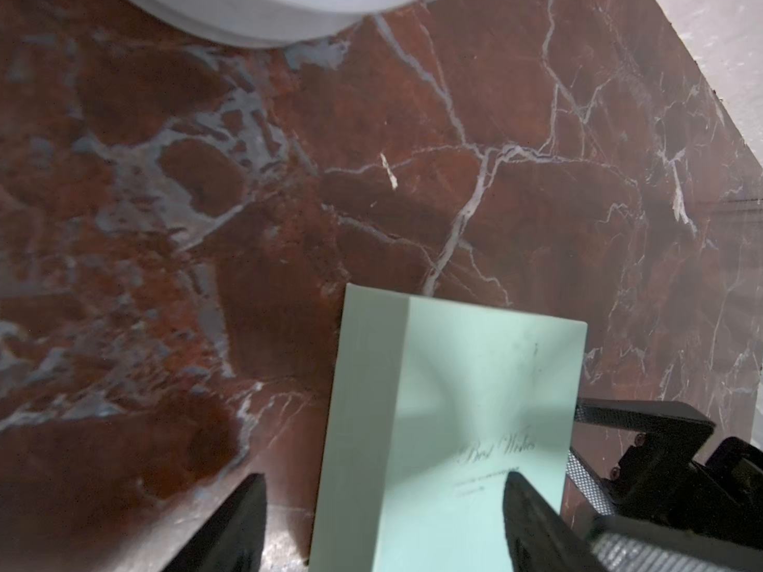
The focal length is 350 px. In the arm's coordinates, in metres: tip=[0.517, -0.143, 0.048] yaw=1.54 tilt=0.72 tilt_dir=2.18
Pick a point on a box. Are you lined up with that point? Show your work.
Box: at (470, 373)
Going straight down, the gripper lands at: (384, 491)
Offset right in the image ≈ 0.026 m
Offset up in the image ≈ 0.028 m
Image right, in the arm's axes = (cos(yaw), sin(yaw)) = (cos(1.54), sin(1.54)) = (0.031, 1.000)
Image up, in the arm's axes = (-sin(yaw), cos(yaw)) = (-1.000, 0.031)
Move = offset right × image right + offset up × image up = 0.026 × (0.031, 1.000) + 0.028 × (-1.000, 0.031) = (-0.027, 0.027) m
Goal = tip + move = (0.517, -0.143) + (-0.027, 0.027) = (0.490, -0.116) m
Length of the move = √((-0.027)² + 0.027²) = 0.038 m
Lined up (within 0.02 m)? 0.038 ≥ 0.02, so no
